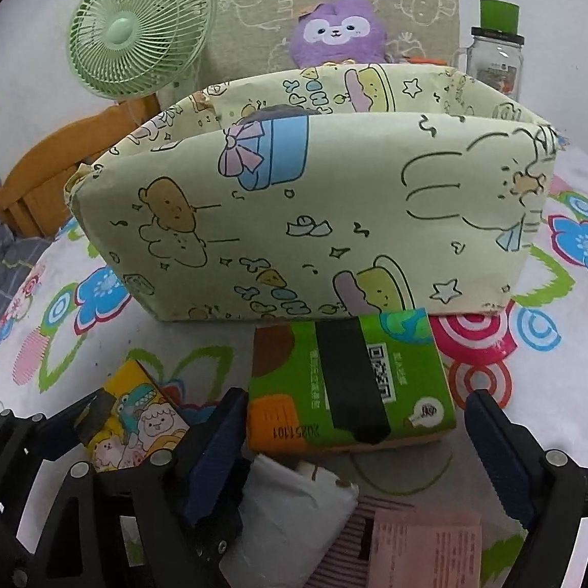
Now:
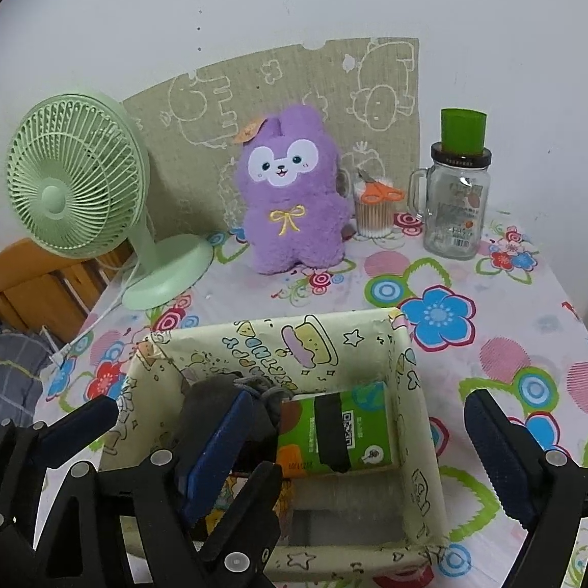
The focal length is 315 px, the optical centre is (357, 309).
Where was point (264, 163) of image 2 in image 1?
[319, 29]
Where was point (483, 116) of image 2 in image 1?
[516, 7]
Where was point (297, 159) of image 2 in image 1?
[350, 28]
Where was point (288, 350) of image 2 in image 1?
[348, 96]
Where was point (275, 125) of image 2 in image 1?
[329, 8]
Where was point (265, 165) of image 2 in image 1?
[320, 31]
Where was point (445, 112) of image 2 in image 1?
[483, 1]
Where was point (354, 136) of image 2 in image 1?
[400, 27]
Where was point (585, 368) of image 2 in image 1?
out of view
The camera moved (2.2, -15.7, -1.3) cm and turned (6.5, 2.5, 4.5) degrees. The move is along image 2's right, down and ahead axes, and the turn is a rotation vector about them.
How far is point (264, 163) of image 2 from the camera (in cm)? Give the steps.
Match in image 1: (319, 29)
Lens distortion: too large to triangulate
Depth ~ 34.9 cm
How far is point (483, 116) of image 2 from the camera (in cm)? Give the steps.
Match in image 1: (516, 7)
Lens distortion: too large to triangulate
Depth ~ 27.5 cm
